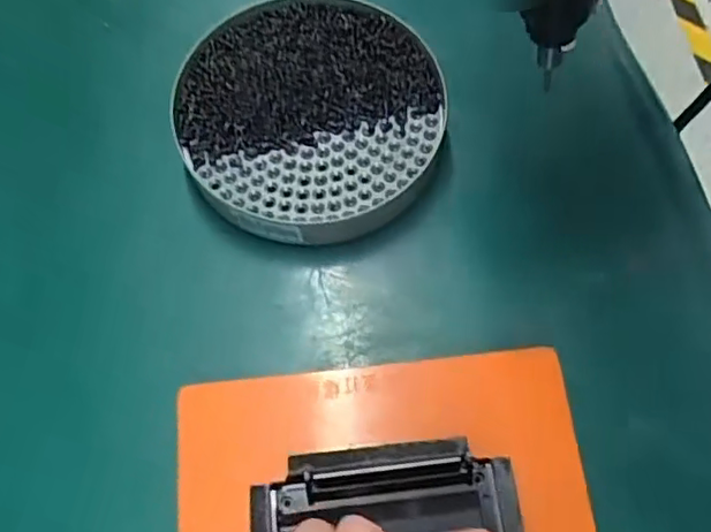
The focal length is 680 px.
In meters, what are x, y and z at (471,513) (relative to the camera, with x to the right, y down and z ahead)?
(0.039, 0.084, 0.227)

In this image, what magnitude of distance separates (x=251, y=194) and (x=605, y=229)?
0.15 metres

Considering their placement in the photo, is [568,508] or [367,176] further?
[367,176]

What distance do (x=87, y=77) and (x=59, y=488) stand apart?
19.0cm

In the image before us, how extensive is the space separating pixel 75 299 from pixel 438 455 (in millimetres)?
161

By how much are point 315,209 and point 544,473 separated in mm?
135

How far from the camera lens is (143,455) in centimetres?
26.1

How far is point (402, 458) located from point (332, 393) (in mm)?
34

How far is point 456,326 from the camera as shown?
274 mm

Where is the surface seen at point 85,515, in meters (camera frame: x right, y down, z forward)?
(-0.098, 0.091, 0.250)

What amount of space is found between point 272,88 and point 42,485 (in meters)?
0.18

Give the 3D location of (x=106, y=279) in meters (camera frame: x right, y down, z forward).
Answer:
(-0.104, 0.006, 0.289)

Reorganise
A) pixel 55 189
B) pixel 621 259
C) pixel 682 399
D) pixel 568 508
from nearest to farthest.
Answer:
pixel 568 508, pixel 682 399, pixel 621 259, pixel 55 189

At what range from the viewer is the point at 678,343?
10.47 inches

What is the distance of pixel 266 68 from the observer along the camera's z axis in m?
0.30

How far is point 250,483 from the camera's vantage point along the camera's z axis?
23.2cm

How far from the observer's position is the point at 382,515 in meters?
0.23

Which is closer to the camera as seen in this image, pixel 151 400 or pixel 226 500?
pixel 226 500

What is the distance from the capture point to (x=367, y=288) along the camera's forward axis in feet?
0.92

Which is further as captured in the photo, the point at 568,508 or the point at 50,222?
the point at 50,222

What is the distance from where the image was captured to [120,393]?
26.4 centimetres

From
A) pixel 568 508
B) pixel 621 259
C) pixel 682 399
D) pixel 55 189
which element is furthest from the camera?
pixel 55 189

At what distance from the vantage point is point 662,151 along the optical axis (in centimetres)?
30.5
